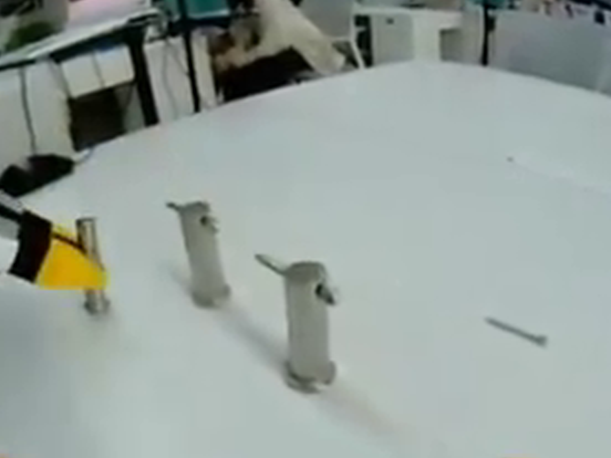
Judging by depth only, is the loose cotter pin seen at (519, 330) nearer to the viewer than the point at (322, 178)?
yes
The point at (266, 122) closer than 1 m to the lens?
yes
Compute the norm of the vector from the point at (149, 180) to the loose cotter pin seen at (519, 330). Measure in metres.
0.402
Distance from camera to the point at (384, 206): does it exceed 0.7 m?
no
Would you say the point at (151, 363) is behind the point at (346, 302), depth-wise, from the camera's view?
no
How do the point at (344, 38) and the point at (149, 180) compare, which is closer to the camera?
point at (149, 180)
